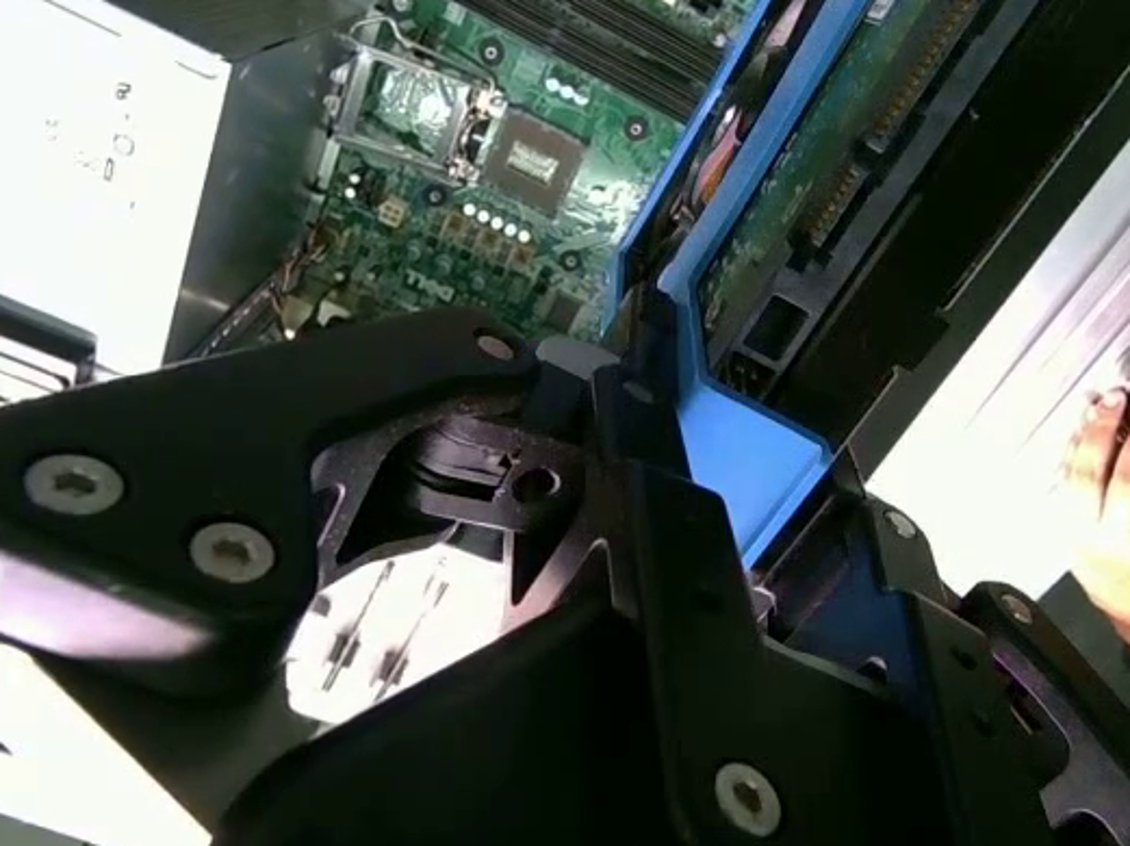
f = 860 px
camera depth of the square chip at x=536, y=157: 416 millimeters.
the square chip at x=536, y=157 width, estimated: 40 millimeters.
